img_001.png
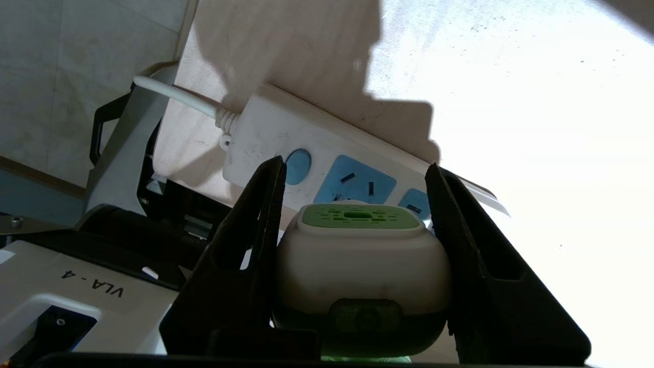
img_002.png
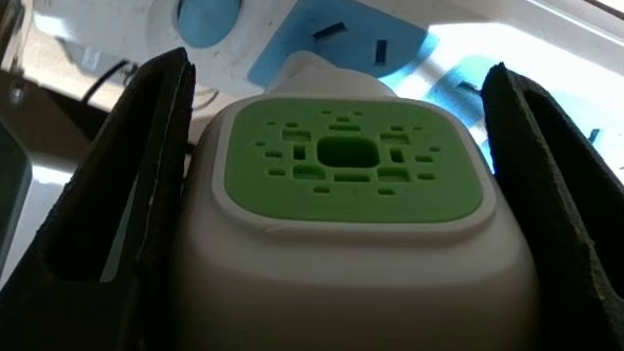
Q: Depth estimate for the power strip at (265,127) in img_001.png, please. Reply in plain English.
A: The power strip at (265,127) in img_001.png appears at a camera distance of 19.6 cm.
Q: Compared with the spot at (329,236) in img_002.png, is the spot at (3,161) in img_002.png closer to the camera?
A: no
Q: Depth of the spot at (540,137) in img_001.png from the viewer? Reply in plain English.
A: From the lens, the spot at (540,137) in img_001.png is about 20.5 cm away.
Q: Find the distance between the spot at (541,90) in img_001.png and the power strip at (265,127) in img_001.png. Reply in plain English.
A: Between the spot at (541,90) in img_001.png and the power strip at (265,127) in img_001.png, the distance is 16.7 cm.
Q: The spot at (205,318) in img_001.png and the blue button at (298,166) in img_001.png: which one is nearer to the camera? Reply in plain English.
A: Comparing the spot at (205,318) in img_001.png with the blue button at (298,166) in img_001.png, the nearer to the camera is the spot at (205,318) in img_001.png.
